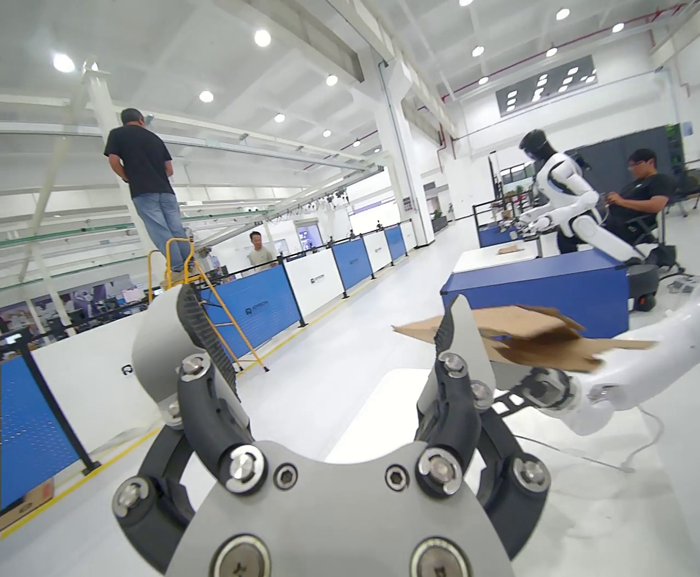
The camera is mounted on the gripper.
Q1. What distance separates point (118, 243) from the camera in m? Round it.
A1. about 5.7 meters

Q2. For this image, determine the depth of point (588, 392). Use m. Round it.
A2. about 0.3 meters

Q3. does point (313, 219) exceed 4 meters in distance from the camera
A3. yep

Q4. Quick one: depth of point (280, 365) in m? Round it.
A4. about 3.0 meters

